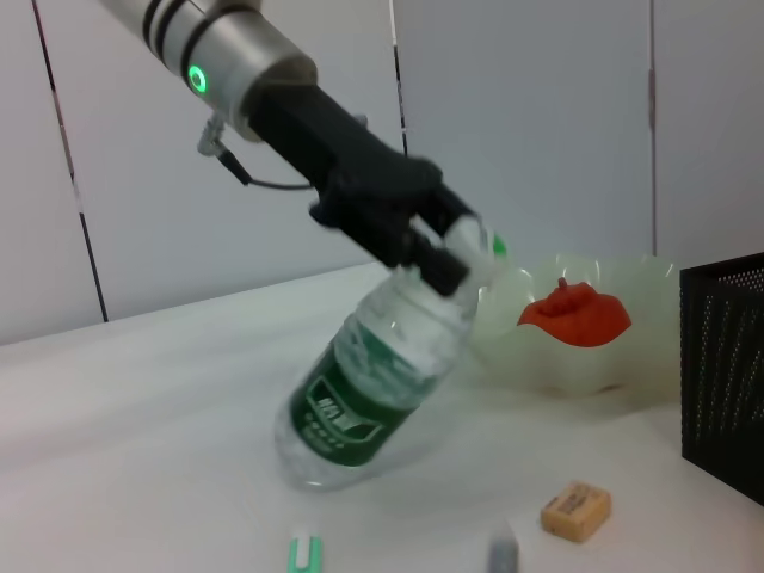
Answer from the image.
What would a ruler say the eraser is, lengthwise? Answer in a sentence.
In the real world, the longest dimension of the eraser is about 3.5 centimeters.
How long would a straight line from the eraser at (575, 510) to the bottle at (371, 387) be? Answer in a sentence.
The distance separating the eraser and the bottle is roughly 11.5 centimeters.
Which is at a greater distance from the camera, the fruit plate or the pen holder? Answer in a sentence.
In this photo, of the fruit plate and the pen holder, the more distant one is the fruit plate.
